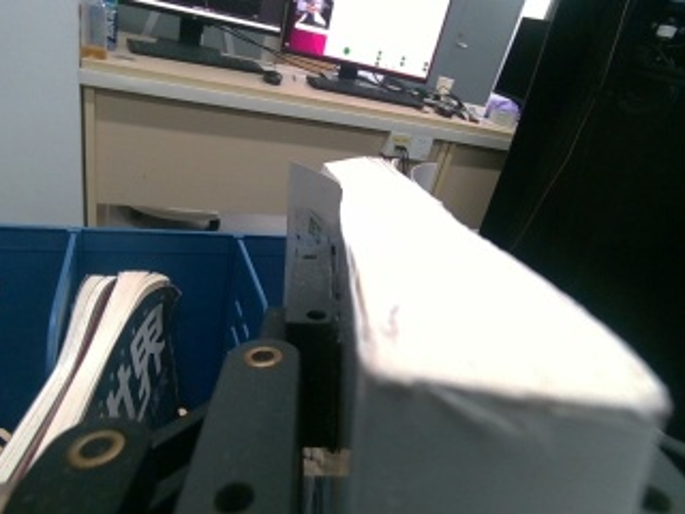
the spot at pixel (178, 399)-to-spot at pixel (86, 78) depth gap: 0.88 meters
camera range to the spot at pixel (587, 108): 1.39 meters
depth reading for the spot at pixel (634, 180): 1.46 meters
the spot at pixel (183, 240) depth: 0.25 meters
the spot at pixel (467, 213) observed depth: 1.91 meters
